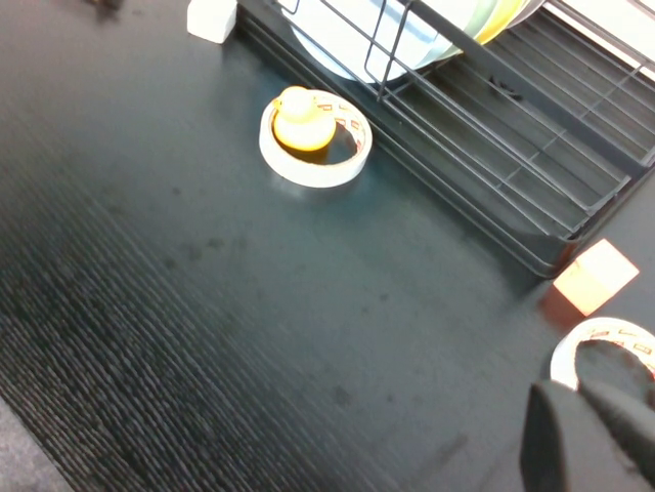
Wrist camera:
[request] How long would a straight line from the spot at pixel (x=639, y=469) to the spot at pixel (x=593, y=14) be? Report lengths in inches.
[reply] About 27.9 in apart.
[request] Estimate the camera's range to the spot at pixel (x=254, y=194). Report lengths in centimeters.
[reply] 48.8 cm, roughly.
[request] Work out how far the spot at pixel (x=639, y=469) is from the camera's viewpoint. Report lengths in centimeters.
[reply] 8.7 cm.
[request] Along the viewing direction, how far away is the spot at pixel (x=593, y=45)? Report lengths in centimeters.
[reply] Depth: 66.9 cm.
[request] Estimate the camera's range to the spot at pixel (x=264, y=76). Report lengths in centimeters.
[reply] Around 56.0 cm.
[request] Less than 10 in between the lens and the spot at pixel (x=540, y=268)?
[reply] nope
